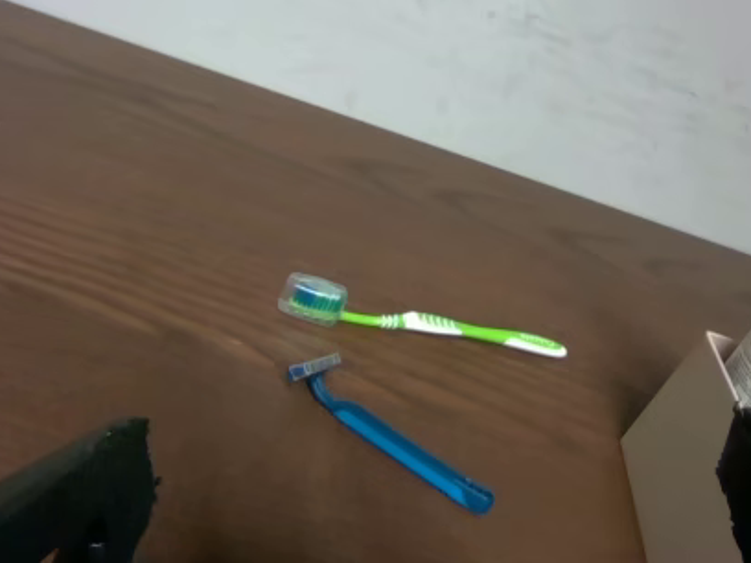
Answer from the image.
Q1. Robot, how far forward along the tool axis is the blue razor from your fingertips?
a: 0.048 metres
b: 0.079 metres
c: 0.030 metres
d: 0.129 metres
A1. d

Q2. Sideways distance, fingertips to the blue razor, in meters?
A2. Right 0.014 metres.

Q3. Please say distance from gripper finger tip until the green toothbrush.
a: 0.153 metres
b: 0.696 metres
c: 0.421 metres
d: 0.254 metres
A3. d

